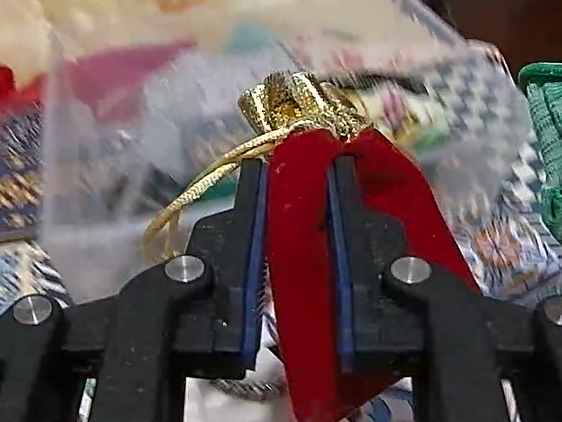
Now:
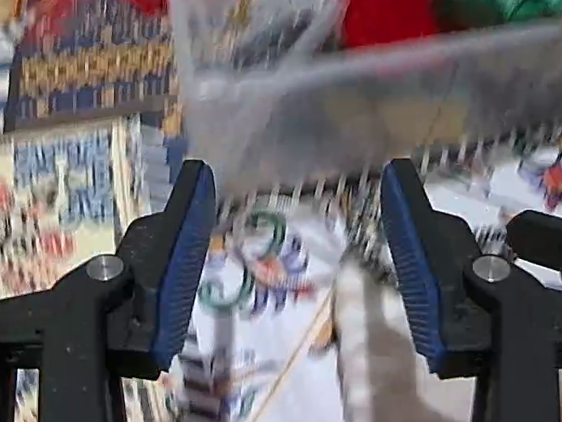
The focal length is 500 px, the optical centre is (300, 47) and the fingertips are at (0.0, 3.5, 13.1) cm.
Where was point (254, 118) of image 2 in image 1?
[117, 254]
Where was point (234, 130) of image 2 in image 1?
[97, 263]
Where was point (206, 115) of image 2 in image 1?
[70, 255]
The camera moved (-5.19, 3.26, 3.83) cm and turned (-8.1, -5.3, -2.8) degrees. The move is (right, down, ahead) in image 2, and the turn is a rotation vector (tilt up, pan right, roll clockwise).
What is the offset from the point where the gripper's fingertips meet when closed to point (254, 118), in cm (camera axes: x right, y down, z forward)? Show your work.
Match in image 1: (117, 254)
Lens distortion: too large to triangulate
Estimated depth ≈ 15.9 cm
Right of the camera = (x - centre x) · depth / focal length = (254 - 300) · 15.9 / 500 = -1.5 cm
Down from the camera = (y - centre y) · depth / focal length = (118 - 47) · 15.9 / 500 = 2.3 cm
Offset = (right, down, depth) - fingertips = (-1.5, 2.3, 15.9) - (0.0, 3.5, 13.1) = (-1.5, -1.2, 2.8) cm
Is that point where the fingertips would close? no
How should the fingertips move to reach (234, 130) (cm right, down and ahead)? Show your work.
Match in image 1: (97, 263)
Lens distortion: too large to triangulate
Estimated depth ≈ 16.0 cm
Right of the camera = (x - centre x) · depth / focal length = (234 - 300) · 16.0 / 500 = -2.1 cm
Down from the camera = (y - centre y) · depth / focal length = (130 - 47) · 16.0 / 500 = 2.7 cm
Offset = (right, down, depth) - fingertips = (-2.1, 2.7, 16.0) - (0.0, 3.5, 13.1) = (-2.1, -0.8, 2.9) cm
Is that point where the fingertips would close? no
